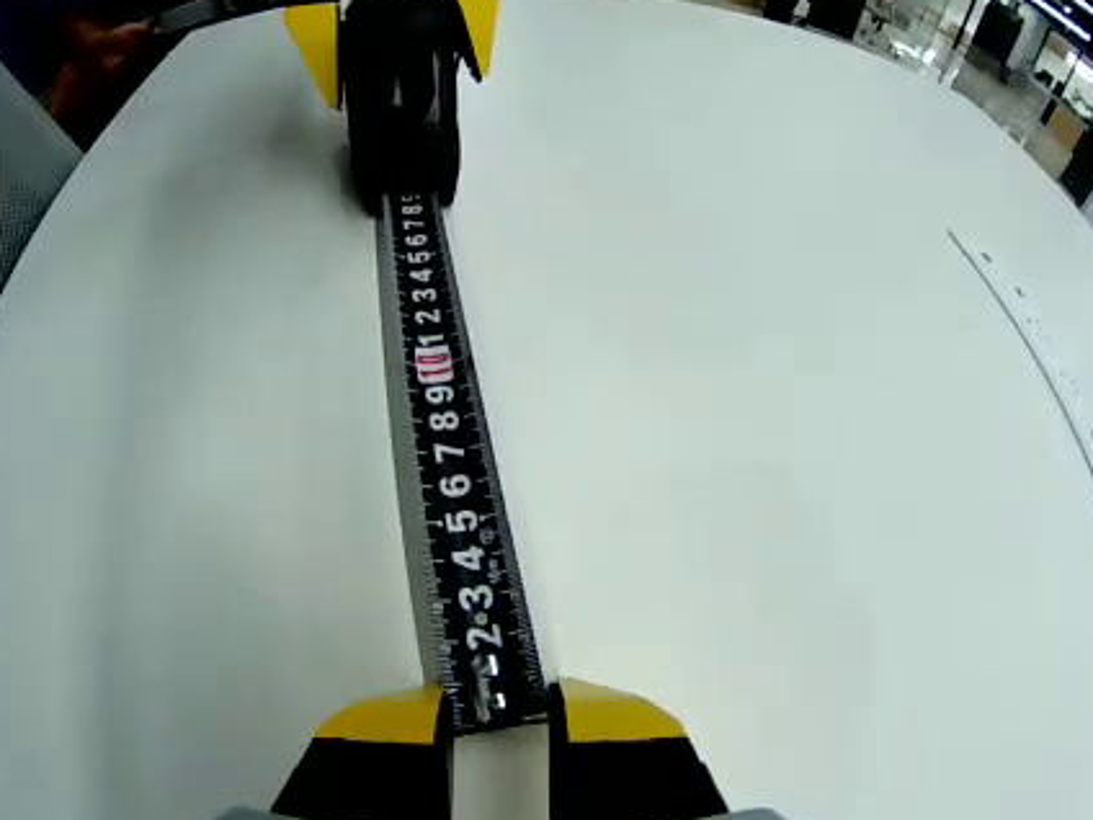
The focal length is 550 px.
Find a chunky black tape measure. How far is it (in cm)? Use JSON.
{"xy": [454, 519], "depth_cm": 13.5}
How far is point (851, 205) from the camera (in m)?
0.254
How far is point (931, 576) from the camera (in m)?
0.142
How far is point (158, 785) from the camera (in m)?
0.107
